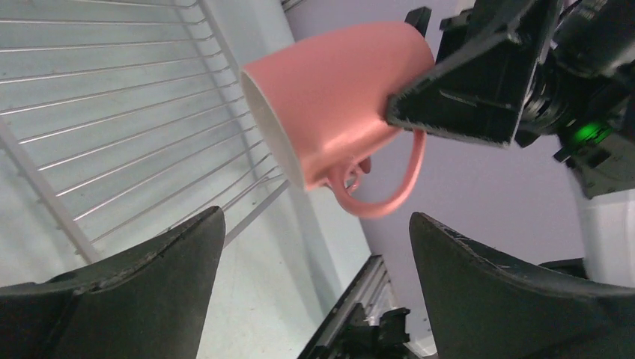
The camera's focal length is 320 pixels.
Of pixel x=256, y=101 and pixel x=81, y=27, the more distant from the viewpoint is pixel x=81, y=27.
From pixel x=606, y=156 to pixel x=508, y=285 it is 10 inches.
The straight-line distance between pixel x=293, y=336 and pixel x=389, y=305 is 16 inches.
